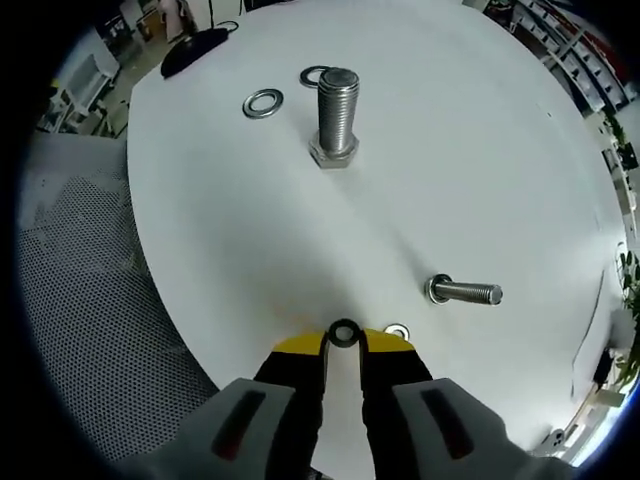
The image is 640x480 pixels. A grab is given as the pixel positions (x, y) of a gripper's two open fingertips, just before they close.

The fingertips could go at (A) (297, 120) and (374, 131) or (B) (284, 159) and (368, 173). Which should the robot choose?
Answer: A

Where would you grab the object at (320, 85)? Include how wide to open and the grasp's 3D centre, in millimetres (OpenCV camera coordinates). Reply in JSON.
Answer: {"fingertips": [[291, 141], [375, 102]], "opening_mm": 57, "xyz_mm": [2, -67, 103]}

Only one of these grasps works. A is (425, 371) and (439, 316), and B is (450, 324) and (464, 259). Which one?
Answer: B

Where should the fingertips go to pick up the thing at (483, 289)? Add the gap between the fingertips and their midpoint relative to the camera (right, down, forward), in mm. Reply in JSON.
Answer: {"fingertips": [[453, 321], [463, 262]], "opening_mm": 32, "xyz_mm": [67, 28, 97]}

